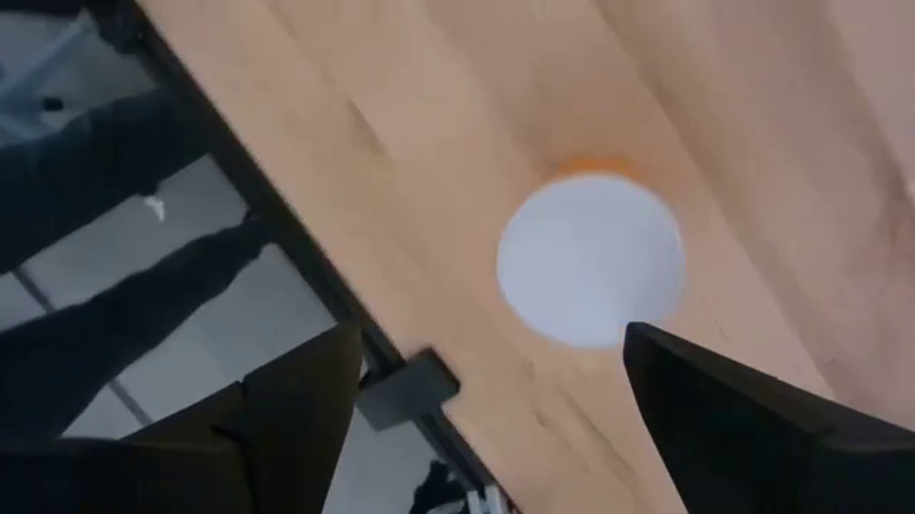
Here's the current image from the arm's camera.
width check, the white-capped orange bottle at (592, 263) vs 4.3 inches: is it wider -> no
